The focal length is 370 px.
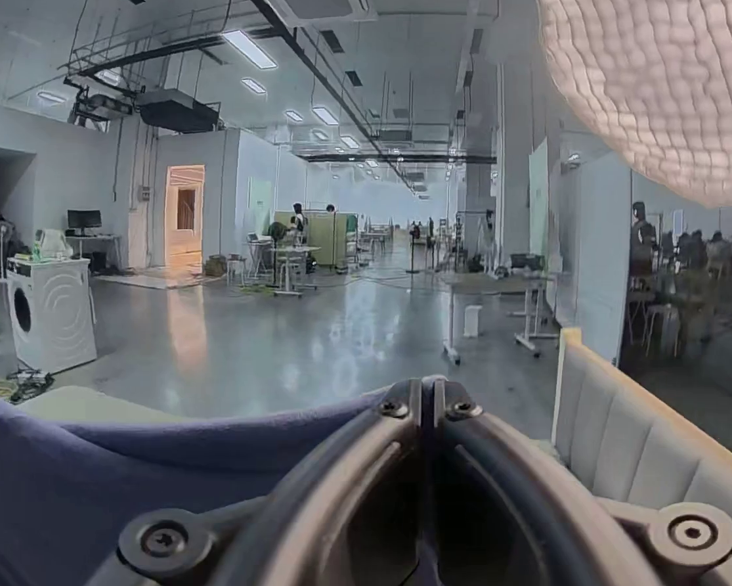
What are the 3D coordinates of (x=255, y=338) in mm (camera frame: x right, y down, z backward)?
(-1168, 500, -3889)

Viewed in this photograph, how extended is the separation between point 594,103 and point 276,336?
3.718m

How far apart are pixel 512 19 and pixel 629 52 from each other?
393.9 centimetres

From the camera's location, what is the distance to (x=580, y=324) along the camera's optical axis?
10.403 ft

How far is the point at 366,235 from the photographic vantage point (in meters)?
7.079

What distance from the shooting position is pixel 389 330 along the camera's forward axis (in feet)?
13.835

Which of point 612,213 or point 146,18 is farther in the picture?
point 146,18

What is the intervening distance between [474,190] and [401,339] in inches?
159.18

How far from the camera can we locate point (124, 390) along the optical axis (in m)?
2.369

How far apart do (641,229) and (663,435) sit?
14.923 ft

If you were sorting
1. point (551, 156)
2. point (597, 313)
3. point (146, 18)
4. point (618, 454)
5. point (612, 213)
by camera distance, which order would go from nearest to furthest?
1. point (618, 454)
2. point (612, 213)
3. point (597, 313)
4. point (551, 156)
5. point (146, 18)

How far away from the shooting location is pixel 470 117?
6.577 m

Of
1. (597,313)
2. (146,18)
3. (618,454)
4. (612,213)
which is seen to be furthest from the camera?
(146,18)

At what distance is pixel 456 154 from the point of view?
22.718 feet

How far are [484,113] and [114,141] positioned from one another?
25.377 ft

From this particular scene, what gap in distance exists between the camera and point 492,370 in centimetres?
294.1

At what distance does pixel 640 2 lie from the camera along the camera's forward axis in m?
0.443

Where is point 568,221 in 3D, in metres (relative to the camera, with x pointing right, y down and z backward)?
(2.169, -0.729, -3.562)

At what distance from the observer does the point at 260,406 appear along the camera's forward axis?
242.9cm

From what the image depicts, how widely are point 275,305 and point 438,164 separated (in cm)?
420.8

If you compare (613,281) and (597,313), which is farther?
(597,313)

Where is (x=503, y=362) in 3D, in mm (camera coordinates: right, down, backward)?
(1183, 642, -3110)

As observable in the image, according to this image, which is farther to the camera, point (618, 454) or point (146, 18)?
point (146, 18)
